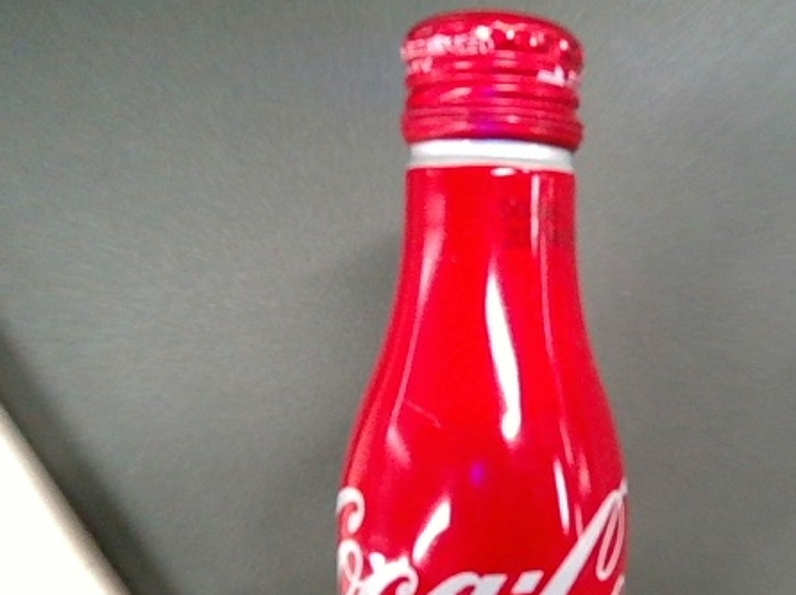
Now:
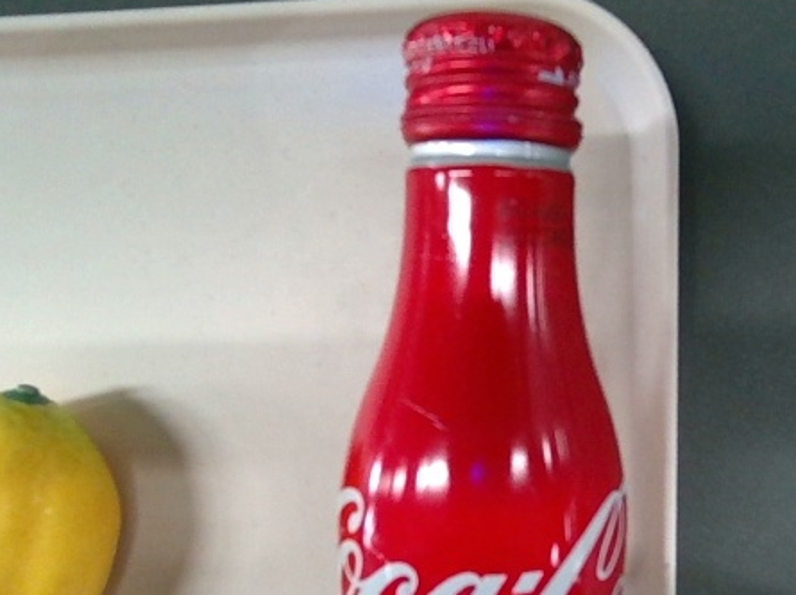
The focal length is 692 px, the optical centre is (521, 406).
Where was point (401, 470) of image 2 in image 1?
moved
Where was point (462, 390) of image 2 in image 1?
moved
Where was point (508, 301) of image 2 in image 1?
moved
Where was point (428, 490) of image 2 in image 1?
moved
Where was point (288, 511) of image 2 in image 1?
out of view
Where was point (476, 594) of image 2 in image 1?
moved
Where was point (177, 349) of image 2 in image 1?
out of view
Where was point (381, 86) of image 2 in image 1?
out of view
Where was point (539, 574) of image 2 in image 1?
moved
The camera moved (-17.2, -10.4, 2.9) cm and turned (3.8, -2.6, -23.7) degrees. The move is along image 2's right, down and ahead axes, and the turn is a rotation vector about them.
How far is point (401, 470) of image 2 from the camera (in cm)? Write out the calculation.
In image 1: it moved, so can't triangulate
Depth by eye ≈ 10.1 cm
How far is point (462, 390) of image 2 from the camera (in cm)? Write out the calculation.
In image 1: it moved, so can't triangulate
Depth by eye ≈ 9.9 cm
